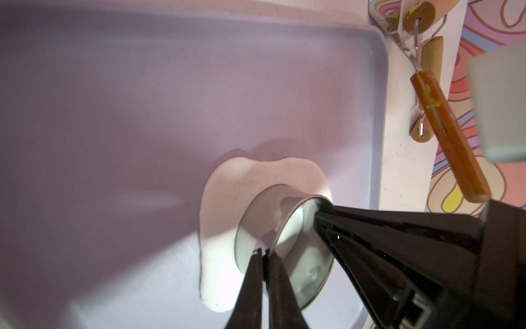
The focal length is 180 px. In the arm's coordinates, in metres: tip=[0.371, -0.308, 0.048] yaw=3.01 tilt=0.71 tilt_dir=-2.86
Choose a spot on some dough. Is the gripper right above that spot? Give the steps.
Dough: pixel (227, 194)
Where the gripper would land: (232, 235)
Gap right in the image ≈ -0.003 m
Gap up in the image ≈ 0.028 m
Image right, in the arm's axes = (cos(yaw), sin(yaw)) = (cos(3.01), sin(3.01)) = (-0.991, 0.131)
Image up, in the arm's axes = (-sin(yaw), cos(yaw)) = (-0.131, -0.991)
Move = gap right * image right + gap up * image up = -0.003 * (-0.991, 0.131) + 0.028 * (-0.131, -0.991) = (-0.001, -0.028) m
Goal = tip + move = (0.371, -0.308) + (-0.001, -0.028) = (0.370, -0.336) m
Length of the move = sqrt((-0.001)^2 + (-0.028)^2) = 0.028 m
Lined up (within 0.02 m)? 0.028 >= 0.02, so no
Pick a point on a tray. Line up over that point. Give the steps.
Tray: pixel (114, 114)
Where the gripper would land: (232, 235)
Gap right in the image ≈ -0.052 m
Gap up in the image ≈ 0.072 m
Image right, in the arm's axes = (cos(yaw), sin(yaw)) = (cos(3.01), sin(3.01)) = (-0.991, 0.131)
Image up, in the arm's axes = (-sin(yaw), cos(yaw)) = (-0.131, -0.991)
Move = gap right * image right + gap up * image up = -0.052 * (-0.991, 0.131) + 0.072 * (-0.131, -0.991) = (0.042, -0.078) m
Goal = tip + move = (0.371, -0.308) + (0.042, -0.078) = (0.413, -0.386) m
Length of the move = sqrt(0.042^2 + (-0.078)^2) = 0.089 m
Lined up before the move (within 0.02 m)? 0.089 >= 0.02, so no
